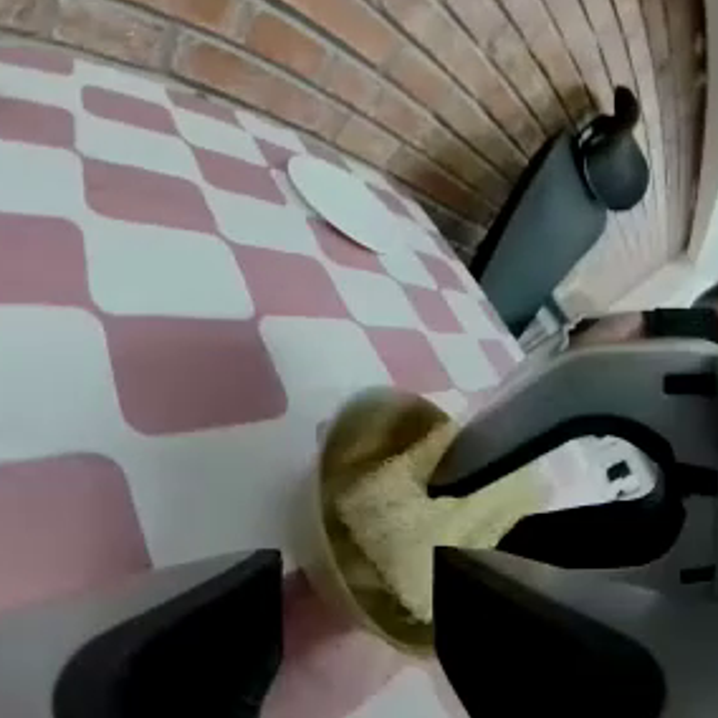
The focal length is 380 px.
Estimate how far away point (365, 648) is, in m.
0.152
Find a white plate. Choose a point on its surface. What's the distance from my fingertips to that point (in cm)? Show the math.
Where the fingertips would meet: at (393, 546), depth: about 11.0 cm
White plate: at (355, 198), depth: about 44.9 cm
Ahead = object depth - fingertip depth = 44.9 - 11.0 = 33.9 cm
Right of the fingertips: about -2.3 cm
Down from the fingertips: about -26.5 cm
Total distance = sqrt(ahead^2 + right^2 + down^2) = sqrt(33.9^2 + (-2.3)^2 + (-26.5)^2) = 43.1 cm
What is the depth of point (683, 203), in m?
1.421
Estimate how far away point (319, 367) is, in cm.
24.0
